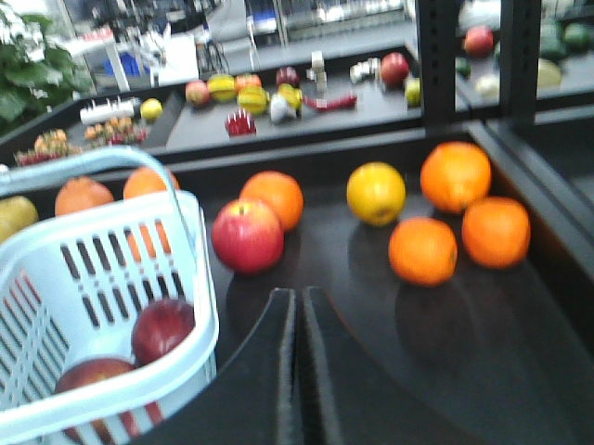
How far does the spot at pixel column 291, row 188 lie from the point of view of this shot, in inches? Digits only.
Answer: 26.5
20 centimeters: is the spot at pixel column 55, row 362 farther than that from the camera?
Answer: yes
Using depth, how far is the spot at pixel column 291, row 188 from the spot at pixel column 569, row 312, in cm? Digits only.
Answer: 37.4
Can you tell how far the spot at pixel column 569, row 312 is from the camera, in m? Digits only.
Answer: 0.447
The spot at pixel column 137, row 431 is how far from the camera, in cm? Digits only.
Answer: 30.2
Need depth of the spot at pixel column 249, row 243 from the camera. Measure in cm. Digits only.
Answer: 56.8
